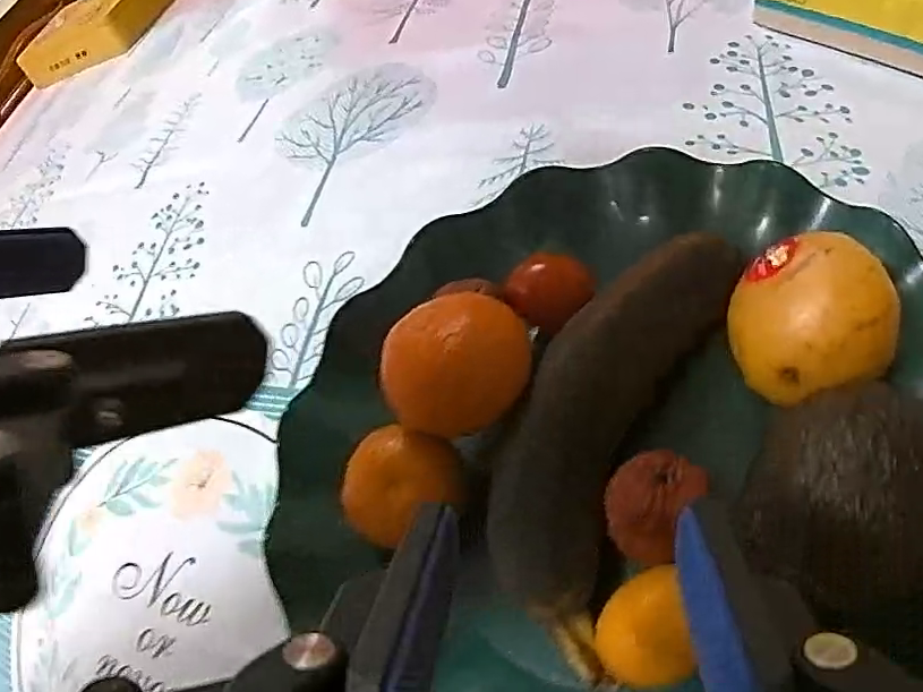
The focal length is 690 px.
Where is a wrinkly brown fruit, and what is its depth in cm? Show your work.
Pixel: (654, 501)
Opposite edges: (623, 557), (674, 452)
Size in pixels = sqrt((674 - 623)^2 + (557 - 452)^2) = 117 px
True size ≈ 3.2 cm
Distance = focal length * true size / size in pixels = 690 * 3.2 / 117 = 18.9 cm
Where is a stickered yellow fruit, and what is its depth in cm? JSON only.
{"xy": [812, 316], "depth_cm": 18.0}
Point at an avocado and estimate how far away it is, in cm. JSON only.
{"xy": [869, 501], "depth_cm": 14.5}
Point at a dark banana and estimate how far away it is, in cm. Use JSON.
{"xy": [597, 421], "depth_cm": 19.3}
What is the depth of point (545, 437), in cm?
18.9
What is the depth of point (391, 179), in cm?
32.4
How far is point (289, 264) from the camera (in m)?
0.308
